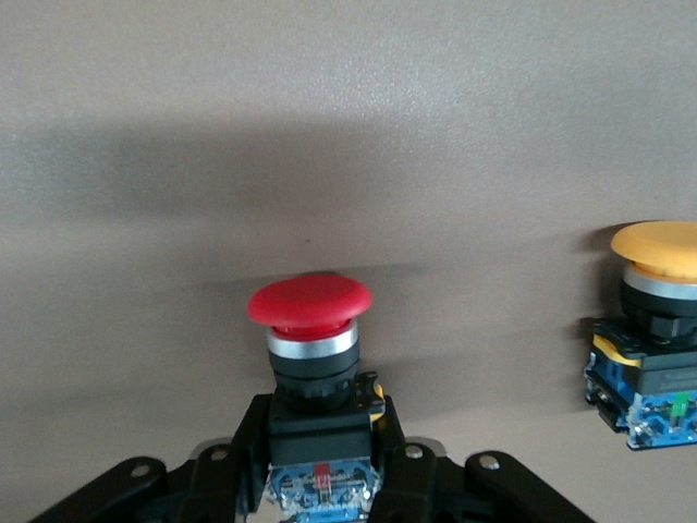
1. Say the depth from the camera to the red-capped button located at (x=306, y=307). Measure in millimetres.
123
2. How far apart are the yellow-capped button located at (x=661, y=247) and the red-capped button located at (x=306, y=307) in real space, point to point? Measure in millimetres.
112
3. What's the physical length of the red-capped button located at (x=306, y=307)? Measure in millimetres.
38
